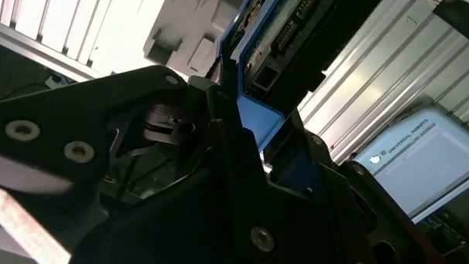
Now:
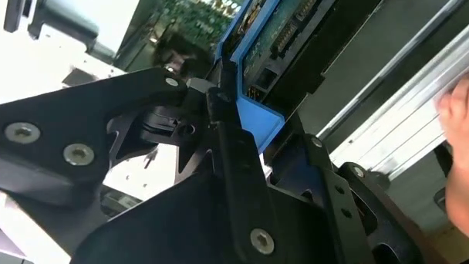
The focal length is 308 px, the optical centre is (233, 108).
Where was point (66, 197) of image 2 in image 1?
on the gripper
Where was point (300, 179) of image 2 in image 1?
on the gripper
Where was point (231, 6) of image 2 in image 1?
out of view
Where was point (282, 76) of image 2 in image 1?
moved
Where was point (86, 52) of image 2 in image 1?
out of view
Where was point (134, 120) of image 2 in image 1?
on the gripper
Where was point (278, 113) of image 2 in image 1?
moved
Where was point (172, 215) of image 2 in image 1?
on the gripper
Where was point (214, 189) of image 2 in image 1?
on the gripper
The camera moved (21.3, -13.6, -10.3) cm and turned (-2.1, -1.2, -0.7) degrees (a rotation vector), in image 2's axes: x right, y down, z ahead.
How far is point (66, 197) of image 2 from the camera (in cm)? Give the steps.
Same point in image 1: it moves with the camera, so can't triangulate
Depth by eye ≈ 6.3 cm
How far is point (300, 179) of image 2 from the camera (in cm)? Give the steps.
Same point in image 1: it moves with the camera, so can't triangulate
Depth by eye ≈ 10.9 cm
